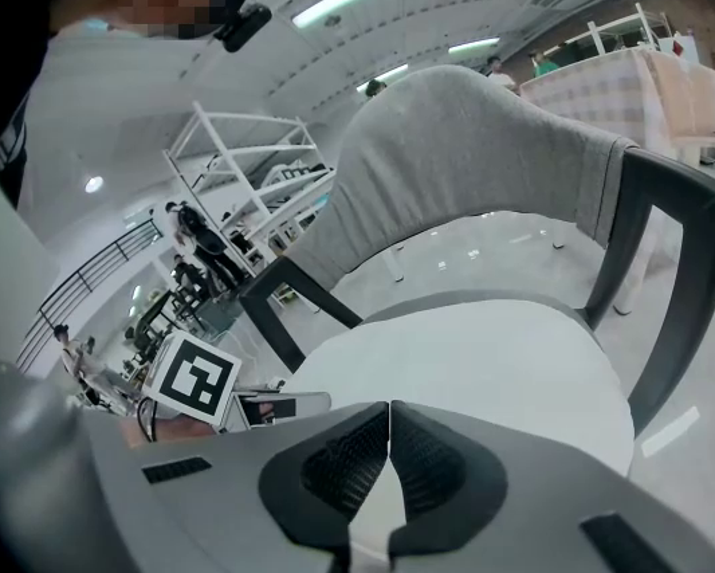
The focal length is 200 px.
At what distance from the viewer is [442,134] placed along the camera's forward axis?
0.277 meters

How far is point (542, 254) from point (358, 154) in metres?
1.086

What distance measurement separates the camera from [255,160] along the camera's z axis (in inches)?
78.81

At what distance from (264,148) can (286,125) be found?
1.094m

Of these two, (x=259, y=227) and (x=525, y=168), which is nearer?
(x=525, y=168)

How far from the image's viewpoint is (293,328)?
1783 millimetres

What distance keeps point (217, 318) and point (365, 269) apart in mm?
1506

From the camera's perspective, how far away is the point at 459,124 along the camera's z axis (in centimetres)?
24.7

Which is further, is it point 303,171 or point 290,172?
point 303,171

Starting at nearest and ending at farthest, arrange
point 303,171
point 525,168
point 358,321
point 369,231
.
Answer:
point 525,168 < point 369,231 < point 358,321 < point 303,171

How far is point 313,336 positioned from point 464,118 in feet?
4.932

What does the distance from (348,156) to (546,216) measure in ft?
1.197

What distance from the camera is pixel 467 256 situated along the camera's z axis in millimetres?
1176

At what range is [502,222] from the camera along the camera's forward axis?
1.245 m

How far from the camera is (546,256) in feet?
2.612

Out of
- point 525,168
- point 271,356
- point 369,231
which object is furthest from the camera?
point 271,356

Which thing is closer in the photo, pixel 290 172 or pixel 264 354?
pixel 264 354

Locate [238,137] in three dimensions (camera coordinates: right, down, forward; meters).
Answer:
(-1.473, -1.778, 2.047)

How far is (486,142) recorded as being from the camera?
0.231m

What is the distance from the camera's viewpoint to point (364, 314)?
131.7 cm

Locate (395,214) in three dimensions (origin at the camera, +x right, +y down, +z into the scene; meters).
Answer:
(0.072, -0.146, 0.392)

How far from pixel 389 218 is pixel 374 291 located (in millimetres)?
1069

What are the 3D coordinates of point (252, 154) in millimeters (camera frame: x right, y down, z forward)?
(-1075, -1312, 1805)
